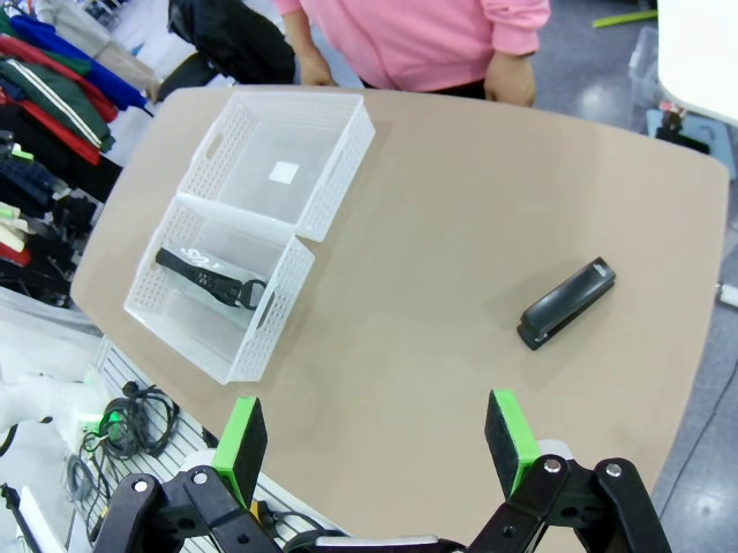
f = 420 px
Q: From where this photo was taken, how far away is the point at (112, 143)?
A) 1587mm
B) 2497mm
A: A) 1587mm
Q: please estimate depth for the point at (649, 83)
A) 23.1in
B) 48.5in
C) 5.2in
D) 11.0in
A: B) 48.5in
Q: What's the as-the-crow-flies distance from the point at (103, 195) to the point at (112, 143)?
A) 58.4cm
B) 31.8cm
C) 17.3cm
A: B) 31.8cm
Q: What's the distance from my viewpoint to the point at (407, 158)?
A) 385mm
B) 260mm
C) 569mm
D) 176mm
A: C) 569mm
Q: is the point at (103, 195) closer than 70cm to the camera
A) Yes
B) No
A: B) No
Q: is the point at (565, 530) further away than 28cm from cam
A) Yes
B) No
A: A) Yes
